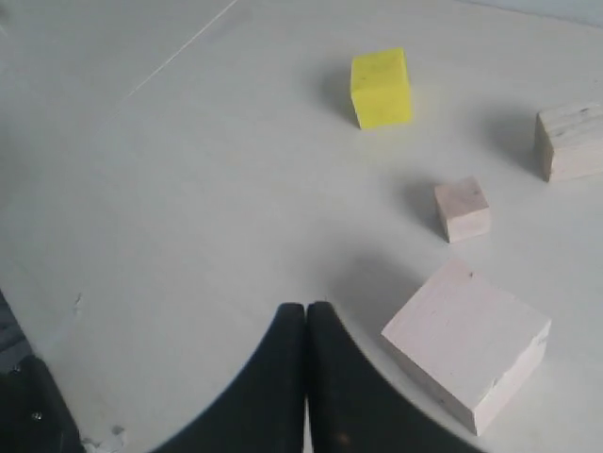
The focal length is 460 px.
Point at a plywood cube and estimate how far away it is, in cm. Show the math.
Position in the image: (570, 142)
Edge pixels: (569, 104), (569, 178)
Size in pixels = 178 - 104 = 74 px
Real size: about 6.9 cm
Depth = focal length * real size / size in pixels = 460 * 6.9 / 74 = 42.9 cm
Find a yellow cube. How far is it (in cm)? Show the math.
Position in the image: (382, 87)
Edge pixels: (375, 53), (385, 124)
Size in pixels = sqrt((385 - 375)^2 + (124 - 53)^2) = 72 px
Real size: about 8.4 cm
Depth = focal length * real size / size in pixels = 460 * 8.4 / 72 = 53.7 cm
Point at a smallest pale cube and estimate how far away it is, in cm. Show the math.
Position in the image: (462, 210)
Edge pixels: (455, 182), (471, 236)
Size in pixels = sqrt((471 - 455)^2 + (236 - 182)^2) = 56 px
Real size: about 5.3 cm
Depth = focal length * real size / size in pixels = 460 * 5.3 / 56 = 43.5 cm
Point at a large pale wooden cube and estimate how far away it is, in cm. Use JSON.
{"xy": [466, 344], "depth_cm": 31.4}
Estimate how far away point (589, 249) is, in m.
0.402
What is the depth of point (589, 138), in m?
0.409
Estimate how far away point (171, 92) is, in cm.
77.2
